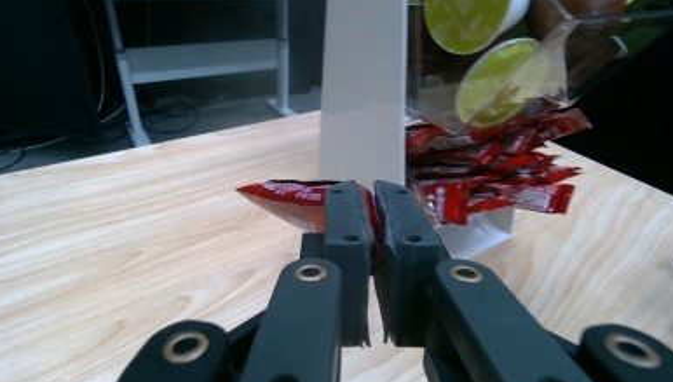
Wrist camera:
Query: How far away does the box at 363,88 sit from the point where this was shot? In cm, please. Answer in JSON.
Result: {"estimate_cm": 25.8}
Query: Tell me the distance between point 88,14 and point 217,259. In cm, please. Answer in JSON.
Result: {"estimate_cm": 167.3}
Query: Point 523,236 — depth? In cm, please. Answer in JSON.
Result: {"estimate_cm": 35.7}
